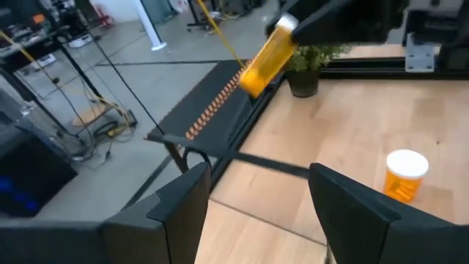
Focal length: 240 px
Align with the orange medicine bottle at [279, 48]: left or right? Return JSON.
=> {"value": "right"}
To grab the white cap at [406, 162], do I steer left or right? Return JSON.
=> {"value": "right"}
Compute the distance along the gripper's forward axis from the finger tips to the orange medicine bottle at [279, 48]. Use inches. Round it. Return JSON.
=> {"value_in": 4}
